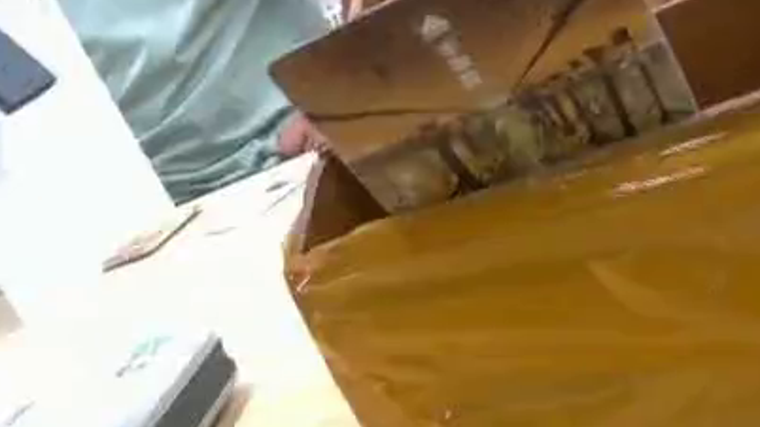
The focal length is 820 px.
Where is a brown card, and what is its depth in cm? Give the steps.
Location: (507, 70)
Endpoints: (338, 154), (646, 5)
Size in pixels = √((646 - 338)² + (154 - 5)²) = 342 px
Physical size ≈ 5.4 cm
Depth = focal length × physical size / size in pixels = 820 × 5.4 / 342 = 12.9 cm
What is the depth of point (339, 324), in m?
0.152
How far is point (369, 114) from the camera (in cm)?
13.3
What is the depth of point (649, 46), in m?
0.119
